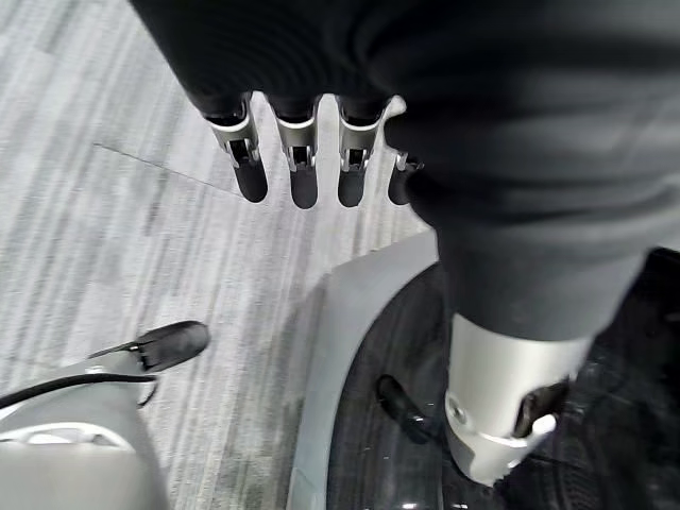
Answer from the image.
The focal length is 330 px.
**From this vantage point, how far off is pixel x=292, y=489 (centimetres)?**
Its depth is about 61.5cm.

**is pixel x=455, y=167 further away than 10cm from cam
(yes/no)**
No

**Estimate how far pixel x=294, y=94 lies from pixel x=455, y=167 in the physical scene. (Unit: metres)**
Best guess: 0.047m.

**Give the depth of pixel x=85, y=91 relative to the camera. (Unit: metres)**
About 0.570m from the camera.

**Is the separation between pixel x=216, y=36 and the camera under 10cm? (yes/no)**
Yes

